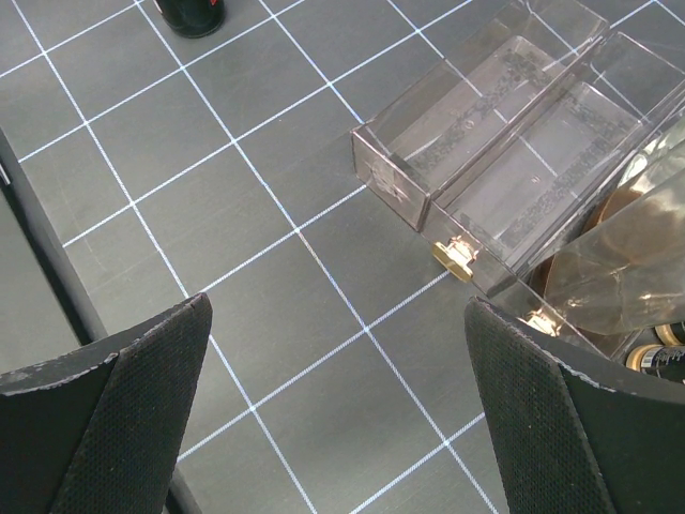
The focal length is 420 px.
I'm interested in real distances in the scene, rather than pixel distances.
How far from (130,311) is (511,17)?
45.7cm

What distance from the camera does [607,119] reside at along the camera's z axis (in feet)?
1.261

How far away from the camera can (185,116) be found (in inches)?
15.86

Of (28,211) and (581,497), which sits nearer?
(581,497)

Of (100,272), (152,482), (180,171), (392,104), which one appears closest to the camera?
(152,482)

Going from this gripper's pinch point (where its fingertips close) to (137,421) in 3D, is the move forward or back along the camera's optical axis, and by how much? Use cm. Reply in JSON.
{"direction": "back", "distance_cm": 5.2}

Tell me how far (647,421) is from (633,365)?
309 mm

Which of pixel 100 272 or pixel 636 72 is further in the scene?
pixel 636 72

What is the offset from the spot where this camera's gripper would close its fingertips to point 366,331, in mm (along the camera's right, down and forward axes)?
(21, 43, 190)

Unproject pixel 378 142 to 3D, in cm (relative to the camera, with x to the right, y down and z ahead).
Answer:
(3.2, -10.5, 38.7)

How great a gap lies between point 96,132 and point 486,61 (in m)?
0.385

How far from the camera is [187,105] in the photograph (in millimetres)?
406

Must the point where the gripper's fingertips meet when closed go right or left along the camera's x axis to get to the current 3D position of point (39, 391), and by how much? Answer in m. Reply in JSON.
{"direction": "left", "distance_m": 0.047}

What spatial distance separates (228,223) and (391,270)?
0.487ft

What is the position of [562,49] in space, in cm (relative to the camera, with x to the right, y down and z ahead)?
(21.5, -20.3, 40.8)

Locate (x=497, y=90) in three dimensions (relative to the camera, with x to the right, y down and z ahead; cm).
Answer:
(14.6, -15.8, 39.7)

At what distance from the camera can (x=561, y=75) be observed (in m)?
0.390

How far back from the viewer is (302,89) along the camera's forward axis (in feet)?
1.334

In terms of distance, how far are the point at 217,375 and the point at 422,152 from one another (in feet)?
0.854

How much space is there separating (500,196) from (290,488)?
292mm

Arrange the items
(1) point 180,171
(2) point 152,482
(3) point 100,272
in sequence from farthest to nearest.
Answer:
(1) point 180,171 → (3) point 100,272 → (2) point 152,482

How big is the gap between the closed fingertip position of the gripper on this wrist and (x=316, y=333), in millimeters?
197

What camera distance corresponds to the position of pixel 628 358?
31.9 cm

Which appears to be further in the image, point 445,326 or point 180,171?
point 180,171

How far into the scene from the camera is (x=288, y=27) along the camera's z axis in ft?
1.405

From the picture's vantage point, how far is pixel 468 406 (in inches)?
12.62

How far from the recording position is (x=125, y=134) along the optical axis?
0.400 m
